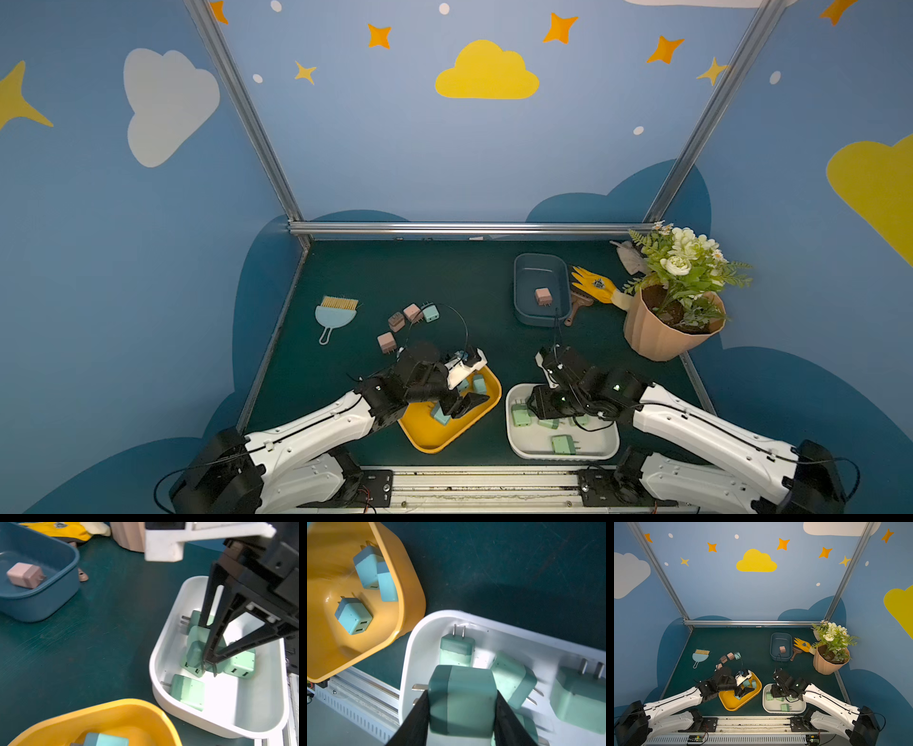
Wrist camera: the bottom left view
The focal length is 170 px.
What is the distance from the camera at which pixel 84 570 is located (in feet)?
1.256

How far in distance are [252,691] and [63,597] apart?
32.9 centimetres

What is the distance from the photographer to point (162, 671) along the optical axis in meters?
0.254

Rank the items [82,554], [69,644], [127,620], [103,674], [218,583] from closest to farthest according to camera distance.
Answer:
[218,583] → [103,674] → [69,644] → [127,620] → [82,554]

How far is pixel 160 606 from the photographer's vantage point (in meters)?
0.342

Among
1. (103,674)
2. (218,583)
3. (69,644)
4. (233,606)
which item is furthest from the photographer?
(69,644)

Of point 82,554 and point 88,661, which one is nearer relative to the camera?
point 88,661

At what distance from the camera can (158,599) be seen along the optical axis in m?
0.353

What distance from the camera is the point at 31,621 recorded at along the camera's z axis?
28.2 centimetres

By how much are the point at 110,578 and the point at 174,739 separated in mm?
319

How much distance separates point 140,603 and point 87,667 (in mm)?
153

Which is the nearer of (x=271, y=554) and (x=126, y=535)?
(x=271, y=554)

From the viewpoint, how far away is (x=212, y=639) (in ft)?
0.576

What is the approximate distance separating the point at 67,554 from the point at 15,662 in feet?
0.661

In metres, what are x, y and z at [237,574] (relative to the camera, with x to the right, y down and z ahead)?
(0.067, -0.042, 0.135)

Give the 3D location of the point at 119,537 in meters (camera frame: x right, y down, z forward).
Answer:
(-0.072, -0.217, 0.433)

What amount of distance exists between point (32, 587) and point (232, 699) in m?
0.386

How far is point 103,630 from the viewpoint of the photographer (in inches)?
11.60

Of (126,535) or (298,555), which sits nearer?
(298,555)

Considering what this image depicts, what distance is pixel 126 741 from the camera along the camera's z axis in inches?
6.56

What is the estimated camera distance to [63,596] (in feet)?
0.999

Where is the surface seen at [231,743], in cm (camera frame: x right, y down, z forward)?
(10.4, 13.1, 21.2)

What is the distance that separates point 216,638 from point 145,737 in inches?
5.28
